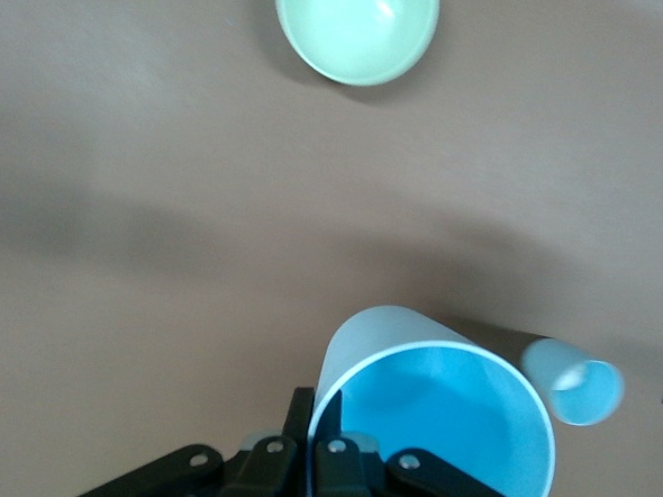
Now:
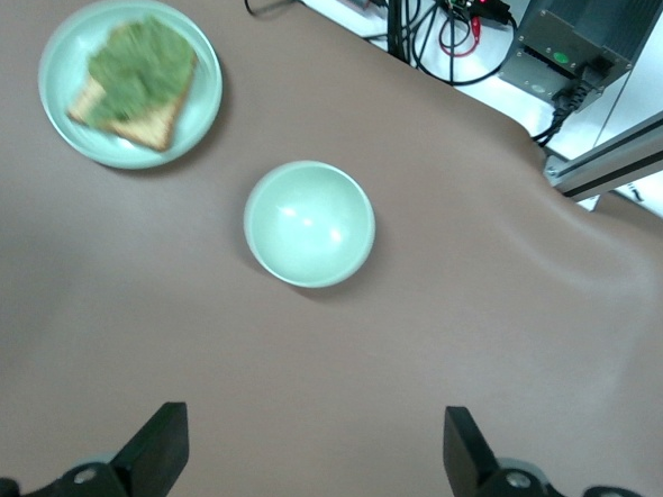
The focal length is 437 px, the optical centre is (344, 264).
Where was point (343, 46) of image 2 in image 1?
out of view
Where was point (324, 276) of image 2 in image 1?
[378, 69]
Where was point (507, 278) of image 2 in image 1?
[590, 32]
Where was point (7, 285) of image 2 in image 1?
[19, 158]
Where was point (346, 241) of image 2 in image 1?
[399, 19]
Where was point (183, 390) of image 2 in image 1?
[252, 233]
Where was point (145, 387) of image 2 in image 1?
[211, 238]
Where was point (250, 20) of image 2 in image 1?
out of view
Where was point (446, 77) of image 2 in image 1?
out of view
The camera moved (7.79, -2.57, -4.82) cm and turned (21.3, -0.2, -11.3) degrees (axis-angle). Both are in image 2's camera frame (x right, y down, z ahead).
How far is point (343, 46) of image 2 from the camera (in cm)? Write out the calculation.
Same point in image 1: out of view, so can't triangulate
Depth ≈ 54.9 cm
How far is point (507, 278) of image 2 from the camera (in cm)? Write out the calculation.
Same point in image 1: (590, 32)
Lens distortion: small
Corrected for the turn = (590, 32) rotated by (-21.3, 0.2, 11.3) degrees = (591, 258)
Shift in x = 591 − 507 = 84 px
Pixels from centre = 591 − 344 = 247 px
Depth = (focal length × move right − pixels from centre × move ahead) / shift = (437 × 7.79 − 247 × (-4.82)) / 84 = (3404.23 − (-1190.54)) / 84 = 4594.77 / 84 = 54.7 cm
